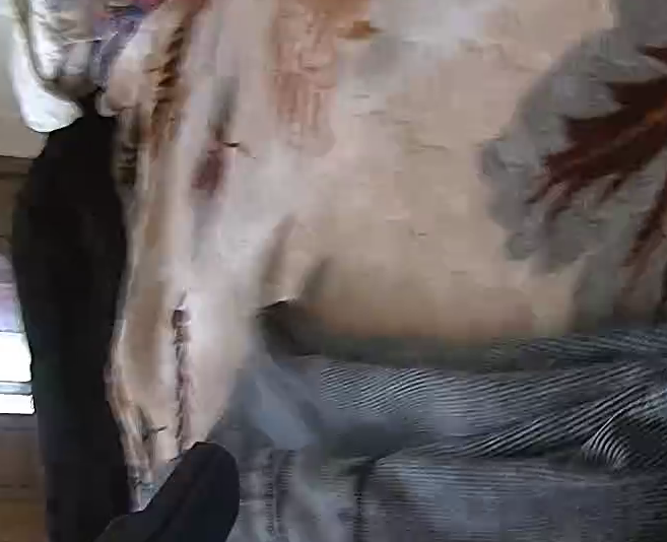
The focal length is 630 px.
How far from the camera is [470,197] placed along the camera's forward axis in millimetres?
168

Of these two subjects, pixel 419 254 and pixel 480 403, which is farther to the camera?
pixel 419 254

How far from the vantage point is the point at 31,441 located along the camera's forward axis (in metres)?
1.153

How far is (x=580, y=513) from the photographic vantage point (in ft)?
0.366

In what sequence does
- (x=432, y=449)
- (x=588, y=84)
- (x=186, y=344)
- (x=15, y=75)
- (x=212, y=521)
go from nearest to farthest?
(x=212, y=521)
(x=588, y=84)
(x=432, y=449)
(x=186, y=344)
(x=15, y=75)

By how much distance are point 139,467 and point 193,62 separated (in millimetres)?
410

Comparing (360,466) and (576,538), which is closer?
(576,538)

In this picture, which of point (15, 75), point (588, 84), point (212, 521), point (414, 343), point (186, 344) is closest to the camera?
point (212, 521)

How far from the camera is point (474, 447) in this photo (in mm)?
143

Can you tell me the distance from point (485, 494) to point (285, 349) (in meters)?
0.110

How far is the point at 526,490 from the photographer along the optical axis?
0.124 meters

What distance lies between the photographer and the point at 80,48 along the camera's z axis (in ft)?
2.403

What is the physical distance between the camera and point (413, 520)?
6.07 inches

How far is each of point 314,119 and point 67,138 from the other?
70.7 cm

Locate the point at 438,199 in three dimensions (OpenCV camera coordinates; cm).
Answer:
(3.1, -2.1, 18.1)

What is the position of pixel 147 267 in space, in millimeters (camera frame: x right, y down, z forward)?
(-176, -3, 571)

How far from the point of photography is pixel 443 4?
18.5 centimetres

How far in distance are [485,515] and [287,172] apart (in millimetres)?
201

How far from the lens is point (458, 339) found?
16.8 cm

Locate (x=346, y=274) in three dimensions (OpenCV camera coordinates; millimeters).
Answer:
(5, 1, 232)

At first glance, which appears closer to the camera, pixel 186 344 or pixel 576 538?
pixel 576 538

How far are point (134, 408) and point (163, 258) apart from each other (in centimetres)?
14.4

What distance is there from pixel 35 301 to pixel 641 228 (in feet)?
2.501
